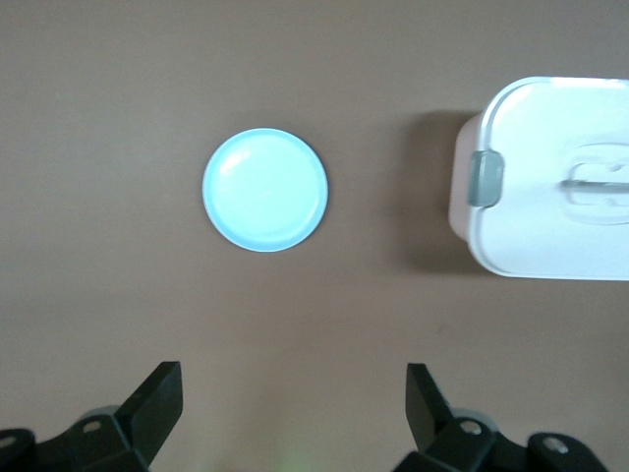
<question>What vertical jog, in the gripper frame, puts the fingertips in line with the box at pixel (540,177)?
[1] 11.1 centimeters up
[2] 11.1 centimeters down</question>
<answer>[1] 11.1 centimeters up</answer>
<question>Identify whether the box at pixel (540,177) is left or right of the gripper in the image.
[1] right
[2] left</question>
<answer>[1] right</answer>
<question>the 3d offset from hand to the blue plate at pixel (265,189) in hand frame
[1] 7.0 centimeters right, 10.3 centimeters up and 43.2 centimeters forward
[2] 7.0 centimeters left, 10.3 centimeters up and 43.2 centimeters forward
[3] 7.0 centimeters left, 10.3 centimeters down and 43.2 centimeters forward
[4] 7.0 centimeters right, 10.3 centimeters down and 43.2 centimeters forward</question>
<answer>[2] 7.0 centimeters left, 10.3 centimeters up and 43.2 centimeters forward</answer>
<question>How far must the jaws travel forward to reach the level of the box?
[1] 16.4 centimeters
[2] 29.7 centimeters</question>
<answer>[2] 29.7 centimeters</answer>
